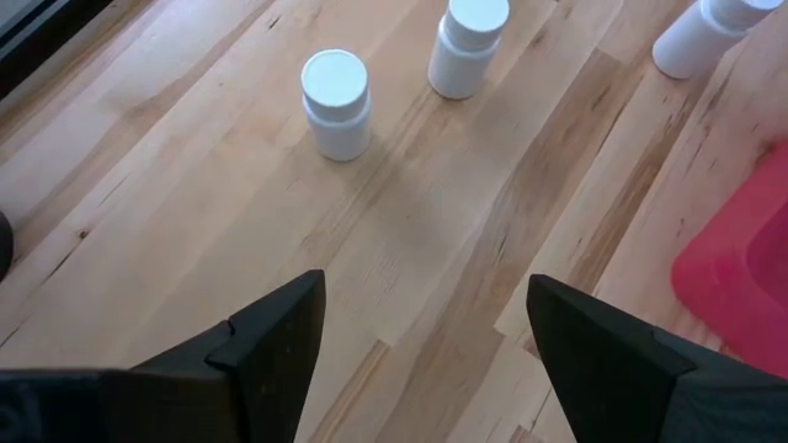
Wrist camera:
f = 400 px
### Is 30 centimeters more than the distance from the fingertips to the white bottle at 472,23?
Yes.

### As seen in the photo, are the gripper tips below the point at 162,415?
No.

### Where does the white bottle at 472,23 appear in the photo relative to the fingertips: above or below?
Above.

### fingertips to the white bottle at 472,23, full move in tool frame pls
3.2 centimeters right, 8.6 centimeters up and 15.5 centimeters forward.

